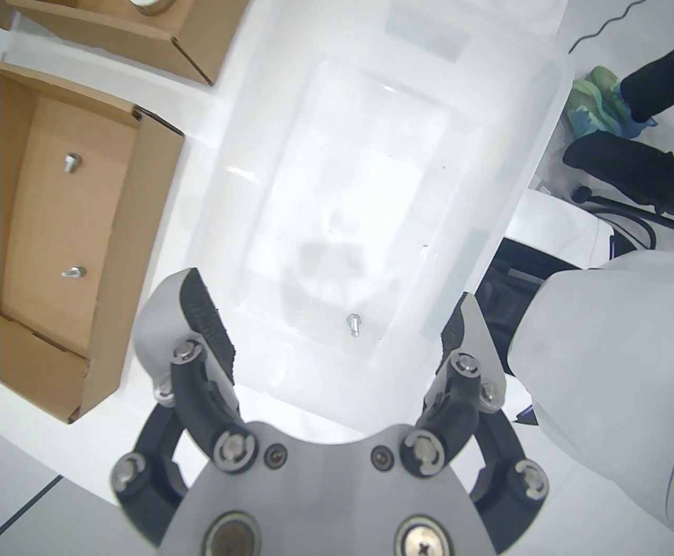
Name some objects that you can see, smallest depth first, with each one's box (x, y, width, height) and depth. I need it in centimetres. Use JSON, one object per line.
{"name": "silver metal bolt", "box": [403, 525, 46, 31], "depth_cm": 4.5}
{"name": "silver metal bolt", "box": [515, 460, 34, 41], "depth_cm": 5.8}
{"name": "silver metal bolt", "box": [111, 453, 35, 40], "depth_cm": 5.9}
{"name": "silver metal bolt", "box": [480, 380, 24, 31], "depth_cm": 7.4}
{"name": "silver metal bolt", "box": [450, 353, 30, 25], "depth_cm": 8.1}
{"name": "brown cardboard box", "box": [6, 0, 243, 85], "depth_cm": 18.9}
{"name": "clear plastic bin", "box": [190, 0, 382, 433], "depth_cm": 24.9}
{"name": "silver metal bolt", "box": [64, 153, 18, 21], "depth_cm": 25.5}
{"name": "silver metal bolt", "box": [346, 314, 16, 24], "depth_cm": 27.0}
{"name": "silver metal bolt", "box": [61, 266, 25, 13], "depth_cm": 27.6}

